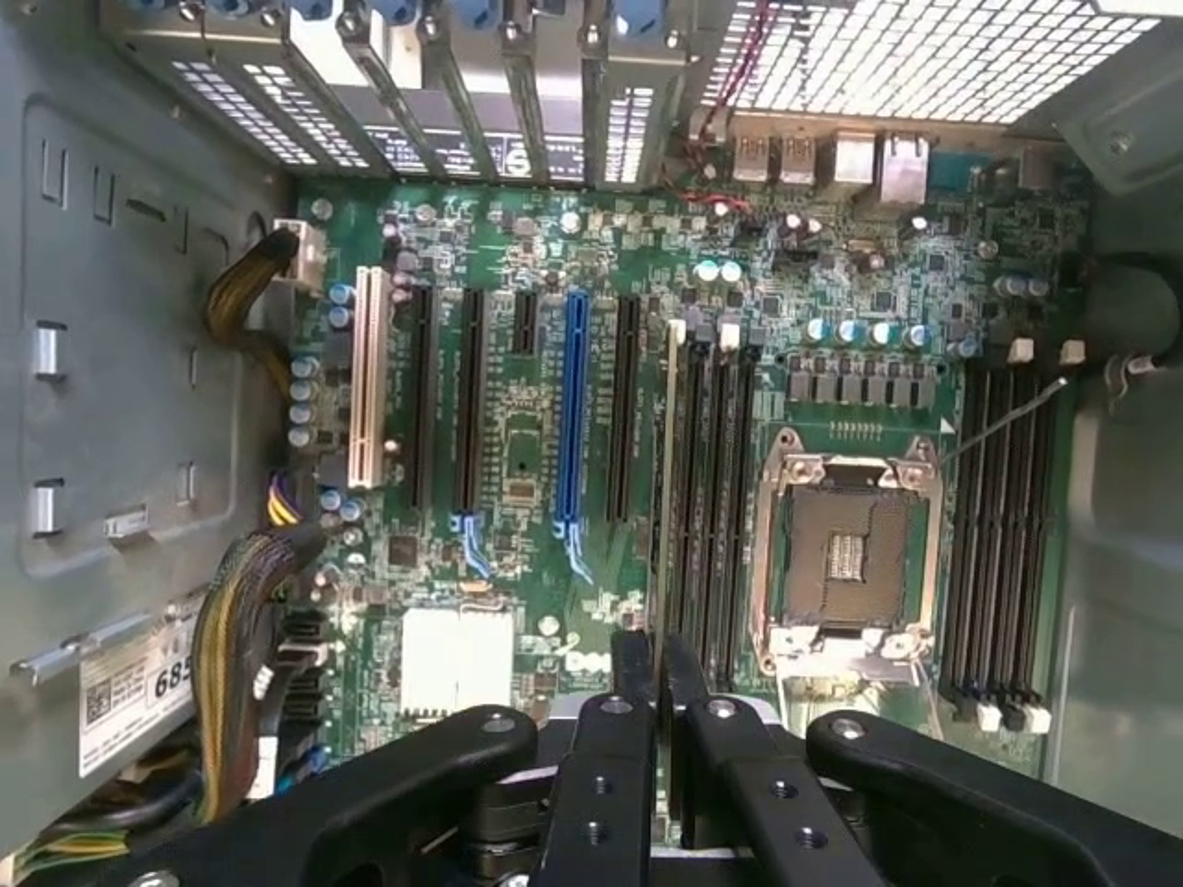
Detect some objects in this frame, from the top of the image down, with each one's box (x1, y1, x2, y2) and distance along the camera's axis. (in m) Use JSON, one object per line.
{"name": "green motherboard", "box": [290, 155, 1089, 772], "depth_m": 0.294}
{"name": "multicolored cable bundle", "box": [205, 229, 299, 397], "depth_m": 0.223}
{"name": "white PCI slot", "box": [348, 266, 390, 490], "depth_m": 0.276}
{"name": "black memory slot", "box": [409, 286, 438, 510], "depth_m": 0.281}
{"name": "blue expansion slot", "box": [553, 288, 593, 584], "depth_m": 0.288}
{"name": "black memory slot", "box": [455, 288, 488, 514], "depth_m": 0.283}
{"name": "black memory slot", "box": [512, 290, 538, 355], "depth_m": 0.284}
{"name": "black memory slot", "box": [606, 296, 641, 523], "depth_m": 0.287}
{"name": "black memory slot", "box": [671, 342, 710, 638], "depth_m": 0.295}
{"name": "black memory slot", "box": [715, 346, 762, 691], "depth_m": 0.292}
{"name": "black memory slot", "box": [699, 351, 738, 689], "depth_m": 0.293}
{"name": "black memory slot", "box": [941, 366, 985, 700], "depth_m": 0.299}
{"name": "black memory slot", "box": [969, 373, 1009, 691], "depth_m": 0.292}
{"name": "black memory slot", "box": [1013, 403, 1057, 691], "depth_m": 0.296}
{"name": "multicolored cable bundle", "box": [266, 471, 303, 527], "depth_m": 0.259}
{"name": "multicolored cable bundle", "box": [192, 523, 325, 824], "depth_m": 0.216}

